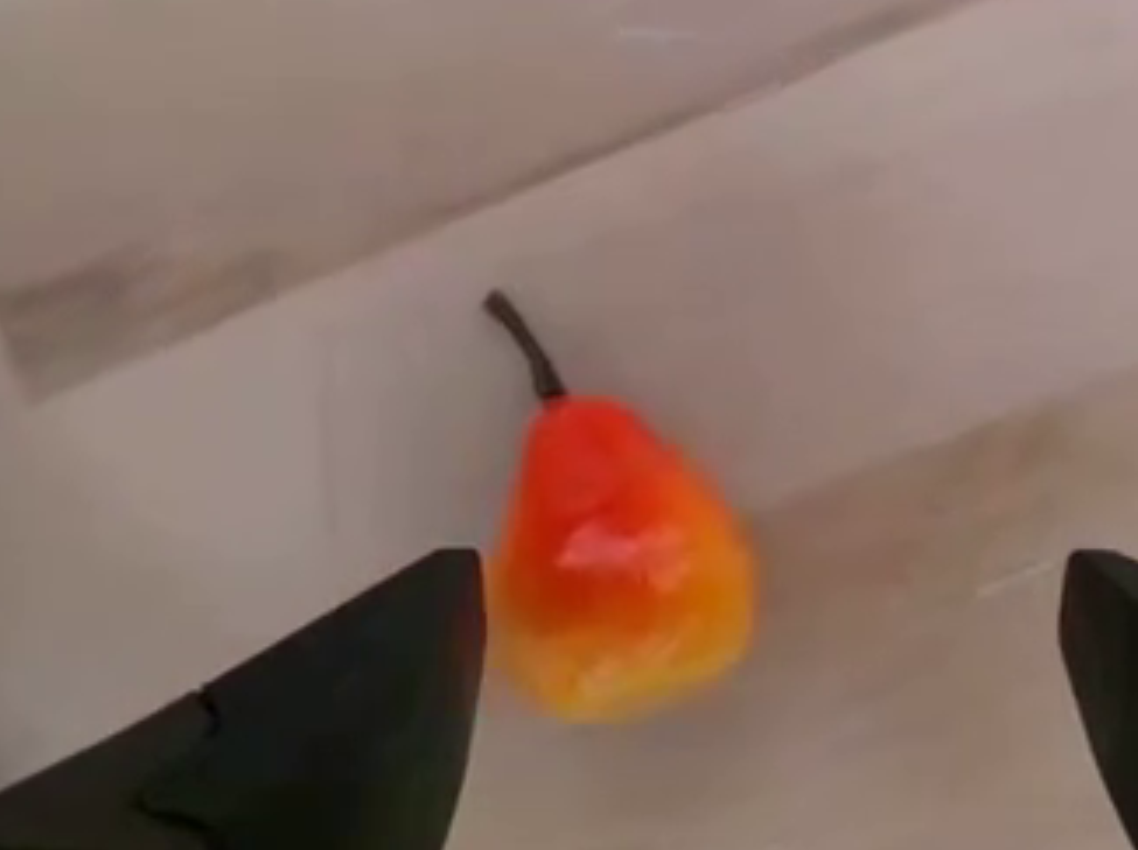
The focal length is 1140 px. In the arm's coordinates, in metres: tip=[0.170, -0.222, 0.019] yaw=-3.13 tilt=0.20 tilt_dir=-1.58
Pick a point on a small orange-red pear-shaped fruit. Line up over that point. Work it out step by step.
Small orange-red pear-shaped fruit: pixel (614, 561)
Spot straight below the gripper: (758, 524)
Gap right in the picture ~ -0.017 m
Gap up in the picture ~ 0.002 m
Picture right, in the arm's axes = (cos(yaw), sin(yaw)) = (cos(-3.13), sin(-3.13)) = (-1.000, -0.012)
Picture up, in the arm's axes = (-sin(yaw), cos(yaw)) = (0.012, -1.000)
Move = gap right * picture right + gap up * picture up = -0.017 * (-1.000, -0.012) + 0.002 * (0.012, -1.000) = (0.017, -0.002) m
Target = tip + move = (0.170, -0.222) + (0.017, -0.002) = (0.187, -0.224) m
Distance to move = sqrt(0.017**2 + (-0.002)**2) = 0.017 m
Lined up before the move (within 0.02 m)? 0.017 < 0.02, so yes
